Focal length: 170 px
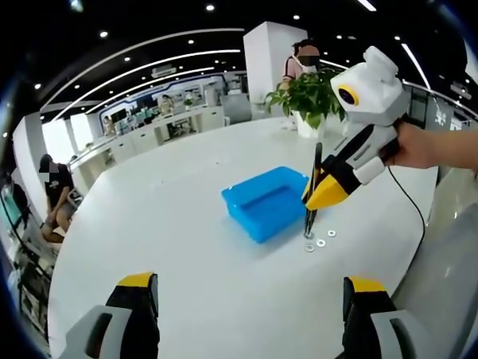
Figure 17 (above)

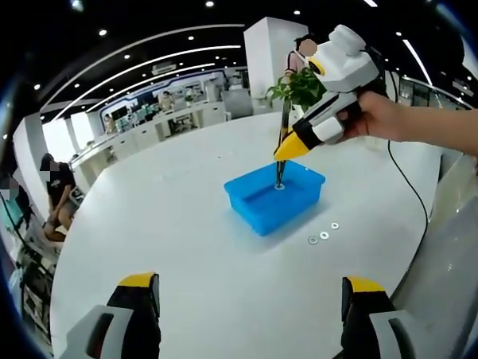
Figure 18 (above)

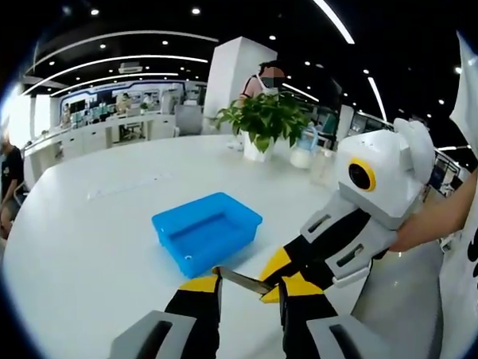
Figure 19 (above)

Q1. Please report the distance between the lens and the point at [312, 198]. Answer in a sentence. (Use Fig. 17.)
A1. That's 172 millimetres.

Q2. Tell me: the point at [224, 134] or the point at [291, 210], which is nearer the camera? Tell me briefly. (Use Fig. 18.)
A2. Should be the point at [291, 210].

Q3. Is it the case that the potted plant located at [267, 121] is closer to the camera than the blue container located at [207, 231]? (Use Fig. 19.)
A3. No.

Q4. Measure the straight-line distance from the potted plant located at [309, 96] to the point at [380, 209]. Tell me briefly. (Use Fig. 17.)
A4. About 474 millimetres, straight-line.

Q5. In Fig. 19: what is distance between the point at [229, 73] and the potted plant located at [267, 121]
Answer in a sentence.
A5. They're about 2703 millimetres apart.

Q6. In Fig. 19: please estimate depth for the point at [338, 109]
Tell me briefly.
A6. 1561 millimetres, roughly.

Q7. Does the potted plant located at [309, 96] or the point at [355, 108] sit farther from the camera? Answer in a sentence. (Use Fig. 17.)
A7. The potted plant located at [309, 96] is further.

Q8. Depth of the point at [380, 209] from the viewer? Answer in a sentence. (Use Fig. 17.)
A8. I'd say 279 millimetres.

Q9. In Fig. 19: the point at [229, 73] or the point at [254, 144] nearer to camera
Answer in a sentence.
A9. The point at [254, 144] is in front.

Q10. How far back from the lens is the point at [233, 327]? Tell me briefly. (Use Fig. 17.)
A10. 155 millimetres, roughly.

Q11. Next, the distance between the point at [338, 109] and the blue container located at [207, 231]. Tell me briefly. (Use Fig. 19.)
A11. About 1949 millimetres apart.

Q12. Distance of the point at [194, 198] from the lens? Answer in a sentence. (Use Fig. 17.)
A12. It's roughly 421 millimetres from the lens.

